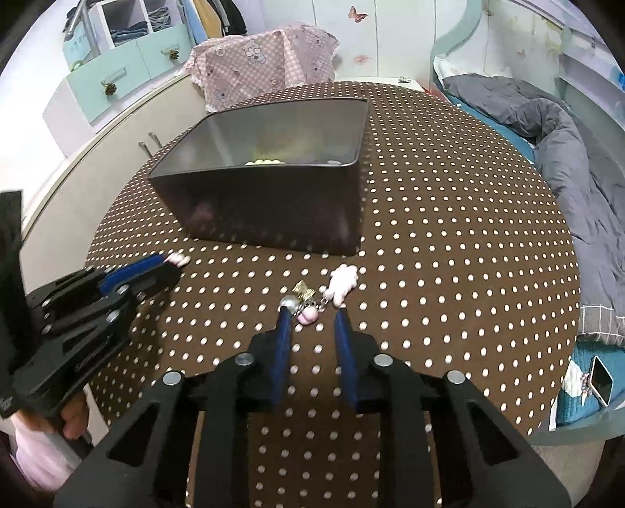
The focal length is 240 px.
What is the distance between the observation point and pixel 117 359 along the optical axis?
128 millimetres

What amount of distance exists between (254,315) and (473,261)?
145mm

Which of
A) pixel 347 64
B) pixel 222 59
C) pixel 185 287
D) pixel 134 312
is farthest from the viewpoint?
pixel 347 64

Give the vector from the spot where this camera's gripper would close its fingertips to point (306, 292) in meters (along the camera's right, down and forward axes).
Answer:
(-0.004, -0.014, 0.009)

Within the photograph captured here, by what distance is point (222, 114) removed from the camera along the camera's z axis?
0.175 m

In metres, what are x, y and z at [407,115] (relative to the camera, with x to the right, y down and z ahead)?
(0.121, -0.177, 0.253)

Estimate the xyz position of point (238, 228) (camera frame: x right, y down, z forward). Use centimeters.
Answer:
(-4.9, -1.7, 15.4)

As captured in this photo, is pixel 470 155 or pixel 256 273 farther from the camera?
pixel 470 155

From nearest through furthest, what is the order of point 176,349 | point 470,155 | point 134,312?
point 134,312
point 176,349
point 470,155

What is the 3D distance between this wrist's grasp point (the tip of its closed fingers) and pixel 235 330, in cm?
4.8

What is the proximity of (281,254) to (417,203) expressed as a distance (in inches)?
4.24

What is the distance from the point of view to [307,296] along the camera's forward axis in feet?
0.448

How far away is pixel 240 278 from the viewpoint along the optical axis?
0.506 feet

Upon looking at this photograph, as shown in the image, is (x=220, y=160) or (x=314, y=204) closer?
(x=314, y=204)

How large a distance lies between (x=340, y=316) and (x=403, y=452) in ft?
0.238

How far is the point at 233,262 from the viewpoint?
163 mm

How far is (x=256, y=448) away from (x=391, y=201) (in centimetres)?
18.5

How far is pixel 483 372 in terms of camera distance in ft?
0.313

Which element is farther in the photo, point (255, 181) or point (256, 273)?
point (256, 273)

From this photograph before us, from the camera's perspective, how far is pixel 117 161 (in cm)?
56.0

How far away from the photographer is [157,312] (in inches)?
5.82

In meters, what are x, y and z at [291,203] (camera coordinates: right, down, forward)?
(-0.011, -0.027, 0.123)

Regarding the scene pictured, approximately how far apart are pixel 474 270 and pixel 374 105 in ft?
0.864

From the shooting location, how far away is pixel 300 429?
3.84 inches

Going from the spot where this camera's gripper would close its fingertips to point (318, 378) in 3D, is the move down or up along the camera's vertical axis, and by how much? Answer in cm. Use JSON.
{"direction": "down", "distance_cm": 2.7}

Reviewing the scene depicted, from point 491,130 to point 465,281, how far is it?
25.7 cm

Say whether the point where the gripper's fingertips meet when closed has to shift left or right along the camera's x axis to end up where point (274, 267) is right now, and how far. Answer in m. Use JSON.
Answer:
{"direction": "left", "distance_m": 0.026}
